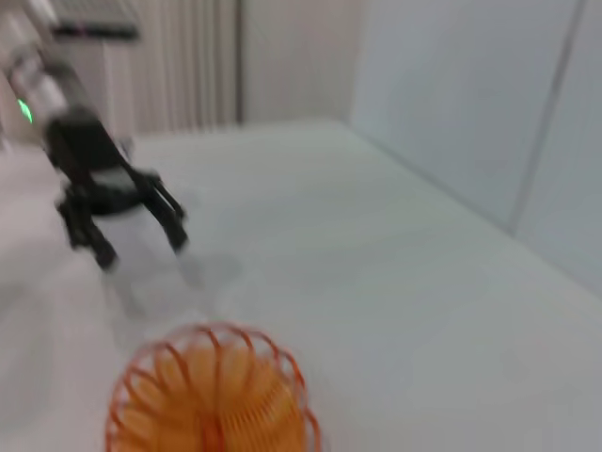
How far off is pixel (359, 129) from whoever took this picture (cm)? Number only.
97.8
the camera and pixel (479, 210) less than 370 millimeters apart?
no
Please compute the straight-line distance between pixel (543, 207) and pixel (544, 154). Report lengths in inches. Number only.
2.3
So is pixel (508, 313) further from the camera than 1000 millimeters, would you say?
no
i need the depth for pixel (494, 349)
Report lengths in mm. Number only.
481
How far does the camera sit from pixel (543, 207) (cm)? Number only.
62.8
